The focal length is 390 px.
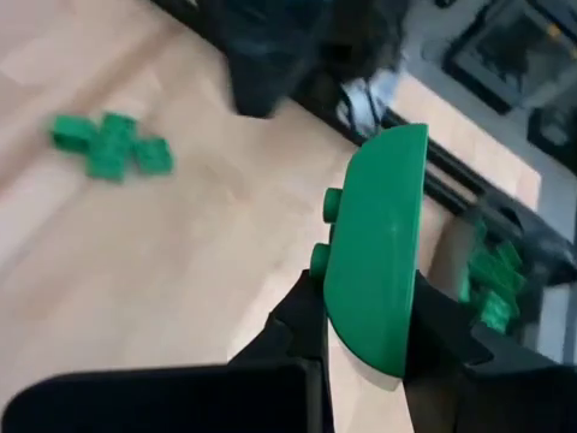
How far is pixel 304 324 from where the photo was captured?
0.070 meters

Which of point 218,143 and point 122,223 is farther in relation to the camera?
point 218,143

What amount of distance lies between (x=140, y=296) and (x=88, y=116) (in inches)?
7.40

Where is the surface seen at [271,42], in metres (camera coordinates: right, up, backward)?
(-0.005, 0.051, -0.115)

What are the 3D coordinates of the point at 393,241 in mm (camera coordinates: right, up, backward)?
(23, -5, -83)

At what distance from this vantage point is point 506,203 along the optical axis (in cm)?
47.8

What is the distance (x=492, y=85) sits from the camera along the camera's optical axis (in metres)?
1.922

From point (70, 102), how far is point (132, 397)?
437 mm

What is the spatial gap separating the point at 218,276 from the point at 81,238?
0.124 m

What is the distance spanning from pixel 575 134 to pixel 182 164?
2261 mm

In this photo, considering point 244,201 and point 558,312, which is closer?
point 244,201

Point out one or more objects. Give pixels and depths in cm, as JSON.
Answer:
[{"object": "long green block", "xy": [378, 245], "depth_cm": 8.4}]

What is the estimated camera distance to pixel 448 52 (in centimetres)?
199.6

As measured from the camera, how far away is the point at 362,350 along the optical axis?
77 millimetres

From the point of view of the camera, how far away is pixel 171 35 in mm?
474

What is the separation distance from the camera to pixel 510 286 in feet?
1.504

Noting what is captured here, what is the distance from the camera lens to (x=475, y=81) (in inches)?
76.53

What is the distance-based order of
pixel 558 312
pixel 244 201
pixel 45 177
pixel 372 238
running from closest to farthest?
pixel 372 238, pixel 45 177, pixel 244 201, pixel 558 312
